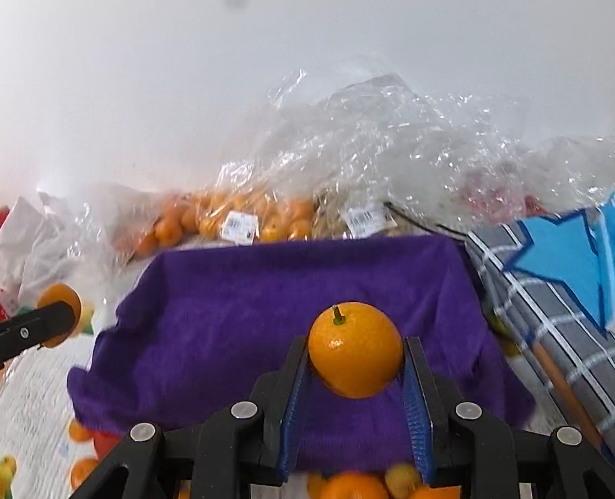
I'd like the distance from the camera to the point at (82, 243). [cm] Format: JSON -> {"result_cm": 35}
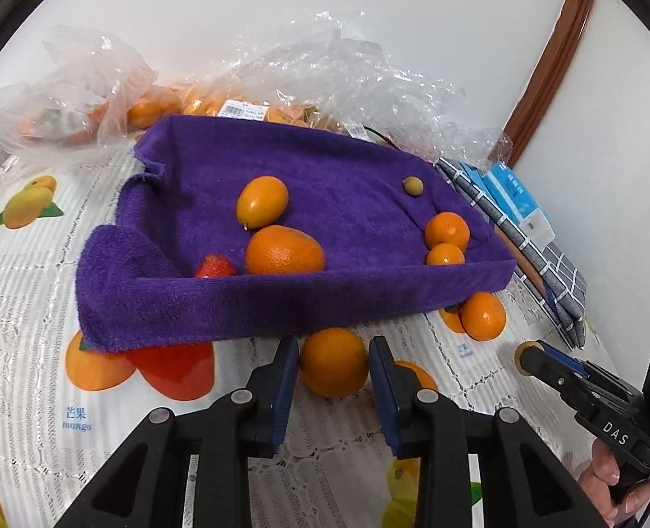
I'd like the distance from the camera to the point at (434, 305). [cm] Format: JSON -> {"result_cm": 19}
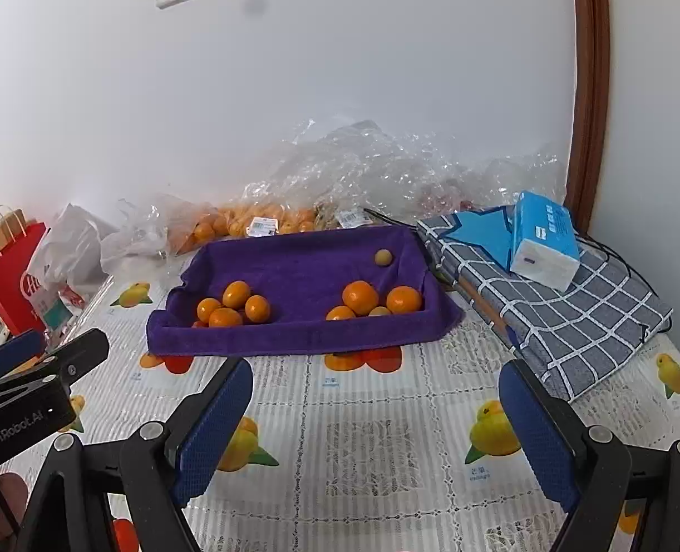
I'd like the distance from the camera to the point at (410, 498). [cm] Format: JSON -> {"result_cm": 23}
